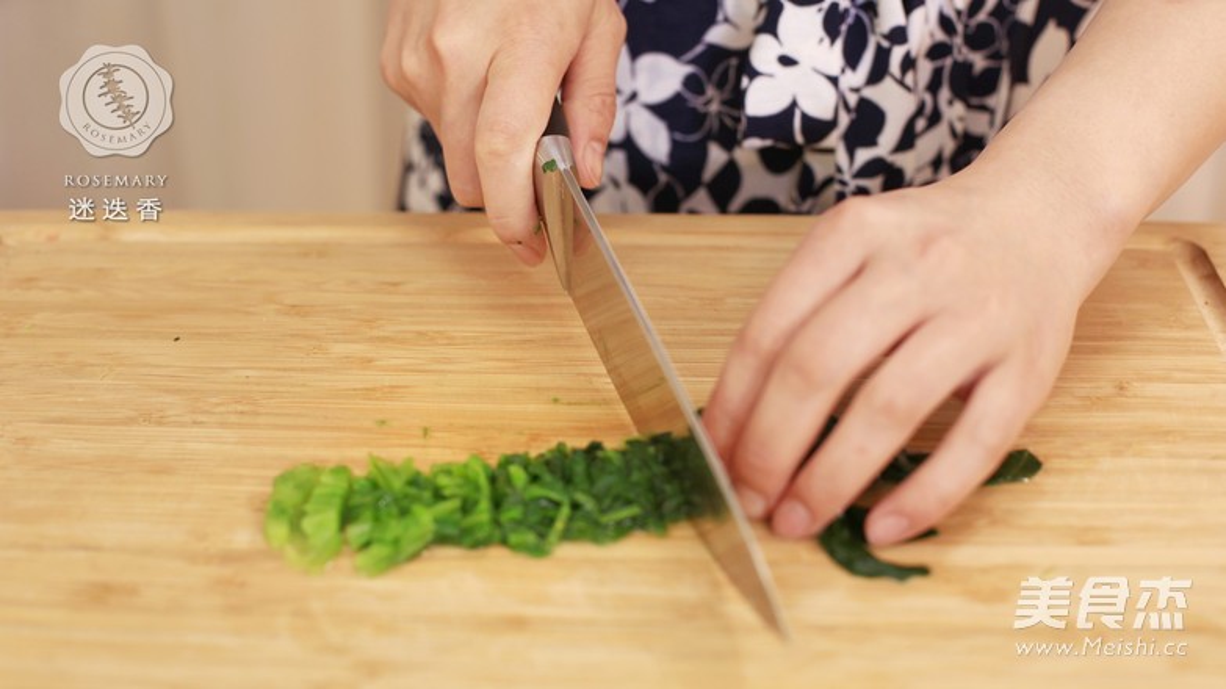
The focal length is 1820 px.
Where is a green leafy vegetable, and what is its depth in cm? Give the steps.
Pixel: (534, 505)
Endpoints: (265, 517), (1035, 467)
Span in pixels = sqrt((1035 - 265)**2 + (517 - 467)**2) = 772 px
Real span ~ 23.7 cm
Distance from the camera = focal length * real span / span in pixels = 1820 * 23.7 / 772 = 55.9 cm
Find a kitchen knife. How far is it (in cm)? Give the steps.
Pixel: (641, 364)
Endpoints: (537, 147), (786, 636)
Span in pixels = sqrt((786 - 537)**2 + (636 - 147)**2) = 549 px
Real span ~ 17.8 cm
Distance from the camera = focal length * real span / span in pixels = 1820 * 17.8 / 549 = 59.0 cm
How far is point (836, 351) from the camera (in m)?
0.526
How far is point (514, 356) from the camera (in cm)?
64.4
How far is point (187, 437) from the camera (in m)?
0.599
